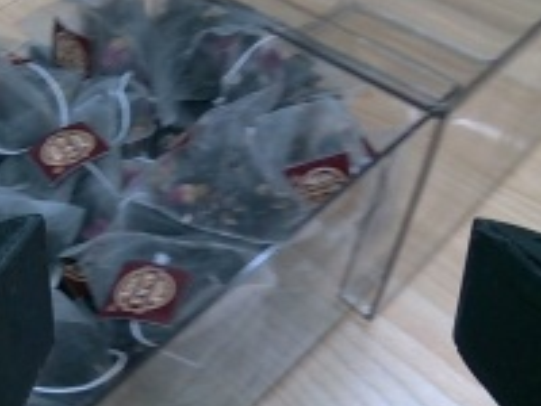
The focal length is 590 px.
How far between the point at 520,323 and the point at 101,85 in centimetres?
14.5

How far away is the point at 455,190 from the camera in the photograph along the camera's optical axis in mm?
240

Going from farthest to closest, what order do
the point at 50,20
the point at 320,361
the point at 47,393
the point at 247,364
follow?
the point at 320,361 > the point at 50,20 > the point at 247,364 > the point at 47,393

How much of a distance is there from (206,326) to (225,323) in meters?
0.013

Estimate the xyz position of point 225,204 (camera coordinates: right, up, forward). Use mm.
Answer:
(-13, 0, 161)

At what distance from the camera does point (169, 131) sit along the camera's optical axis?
19.6 cm

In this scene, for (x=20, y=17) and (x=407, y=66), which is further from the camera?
(x=407, y=66)

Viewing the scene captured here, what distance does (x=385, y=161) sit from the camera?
0.166m

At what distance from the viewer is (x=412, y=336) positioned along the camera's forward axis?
0.794 feet

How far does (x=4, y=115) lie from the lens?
0.561ft

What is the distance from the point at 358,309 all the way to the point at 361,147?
0.089 m

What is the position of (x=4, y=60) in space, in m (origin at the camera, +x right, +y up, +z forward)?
(-0.077, 0.041, 0.165)

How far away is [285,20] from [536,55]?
8.4cm

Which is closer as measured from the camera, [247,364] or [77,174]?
[77,174]

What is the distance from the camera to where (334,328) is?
0.242 meters

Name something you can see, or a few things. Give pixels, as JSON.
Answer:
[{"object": "little", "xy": [247, 261]}]

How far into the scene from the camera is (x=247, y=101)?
0.167m

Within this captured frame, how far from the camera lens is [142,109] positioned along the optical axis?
19.1 centimetres
